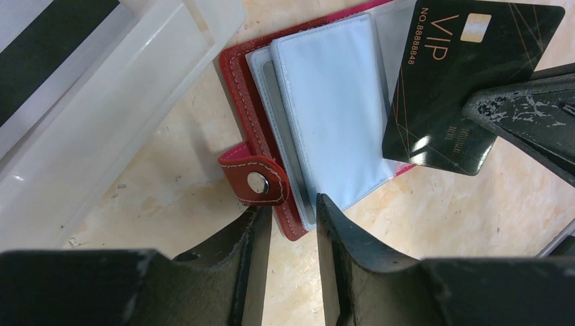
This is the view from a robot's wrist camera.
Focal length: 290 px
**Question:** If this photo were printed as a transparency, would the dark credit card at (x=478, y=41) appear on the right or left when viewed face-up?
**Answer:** right

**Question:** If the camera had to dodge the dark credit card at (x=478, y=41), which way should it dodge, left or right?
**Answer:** left

